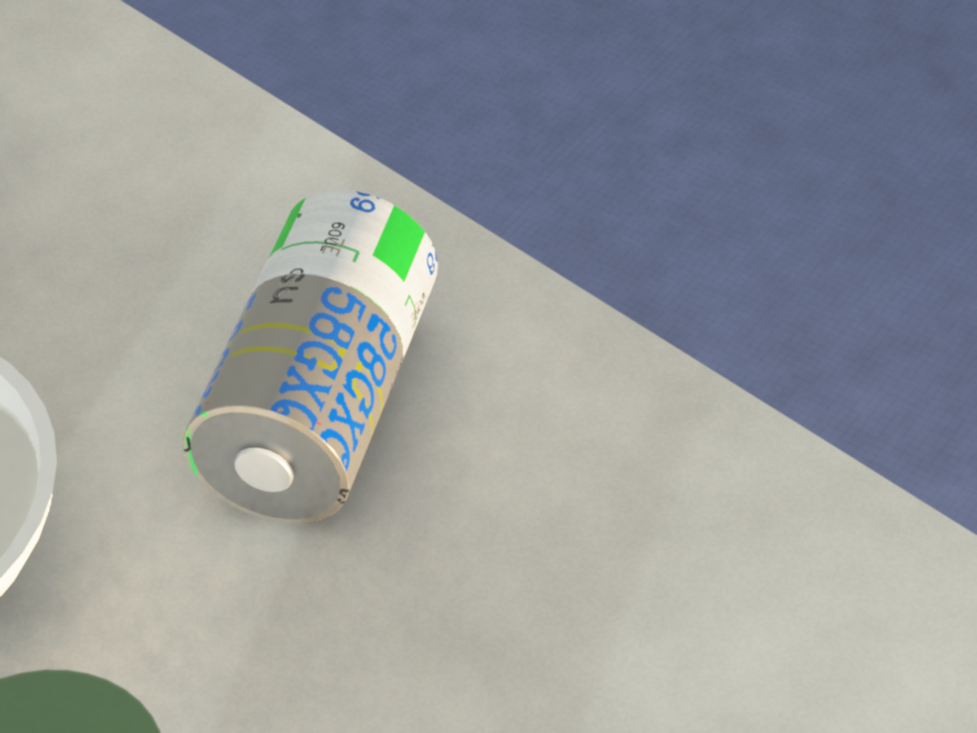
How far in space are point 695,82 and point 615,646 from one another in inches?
85.66

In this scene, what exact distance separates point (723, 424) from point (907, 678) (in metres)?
0.069

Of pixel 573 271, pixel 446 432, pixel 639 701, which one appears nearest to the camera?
pixel 639 701

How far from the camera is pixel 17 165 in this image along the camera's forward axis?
1.682 feet

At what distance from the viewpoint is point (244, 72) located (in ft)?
8.496

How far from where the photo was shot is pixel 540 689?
1.343 ft

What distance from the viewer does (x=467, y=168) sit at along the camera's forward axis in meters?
2.462

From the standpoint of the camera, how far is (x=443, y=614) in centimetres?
42.2

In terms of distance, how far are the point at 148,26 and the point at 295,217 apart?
11.3 centimetres

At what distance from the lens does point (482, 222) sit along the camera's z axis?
240.3 centimetres

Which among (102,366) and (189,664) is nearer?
(189,664)

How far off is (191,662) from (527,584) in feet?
0.210

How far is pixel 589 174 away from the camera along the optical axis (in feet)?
8.035

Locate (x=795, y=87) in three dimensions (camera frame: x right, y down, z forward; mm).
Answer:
(344, -313, 2537)

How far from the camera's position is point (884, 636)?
415mm

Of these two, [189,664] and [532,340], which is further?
[532,340]

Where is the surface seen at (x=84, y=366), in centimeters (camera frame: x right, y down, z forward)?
(-8.4, 0.0, 46.9)

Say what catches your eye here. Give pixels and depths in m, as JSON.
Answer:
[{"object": "battery", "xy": [313, 358], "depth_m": 0.424}]
